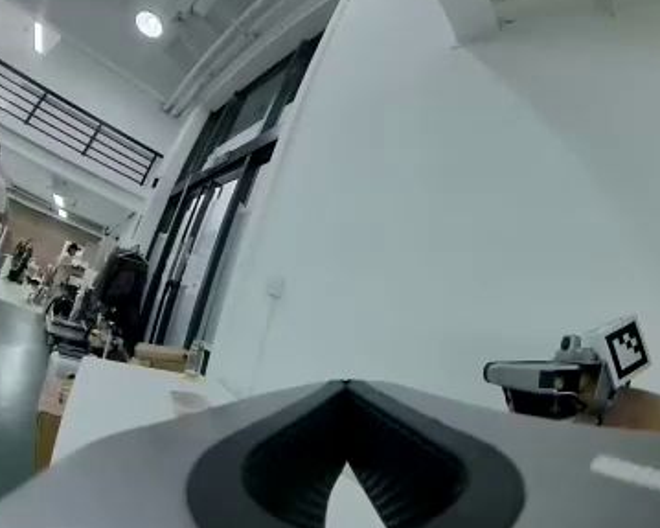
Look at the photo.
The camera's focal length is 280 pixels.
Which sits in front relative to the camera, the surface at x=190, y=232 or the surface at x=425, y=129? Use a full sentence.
Between the surface at x=190, y=232 and the surface at x=425, y=129, the one more in the foreground is the surface at x=425, y=129.
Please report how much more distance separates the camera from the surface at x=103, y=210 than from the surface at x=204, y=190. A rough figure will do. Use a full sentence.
Taking the surface at x=204, y=190 as the reference, the surface at x=103, y=210 is farther away by 7 feet.
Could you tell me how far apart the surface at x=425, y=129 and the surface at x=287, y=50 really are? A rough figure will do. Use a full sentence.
The distance separating the surface at x=425, y=129 and the surface at x=287, y=50 is roughly 12 feet.
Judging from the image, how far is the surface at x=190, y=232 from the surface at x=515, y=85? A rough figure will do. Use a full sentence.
The distance from the surface at x=190, y=232 to the surface at x=515, y=85 is 10 feet.
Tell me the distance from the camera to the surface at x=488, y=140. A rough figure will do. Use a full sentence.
Looking through the camera, the surface at x=488, y=140 is about 3 feet away.
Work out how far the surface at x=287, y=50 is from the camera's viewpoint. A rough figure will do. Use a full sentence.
Seen from the camera, the surface at x=287, y=50 lies at a depth of 11 feet.
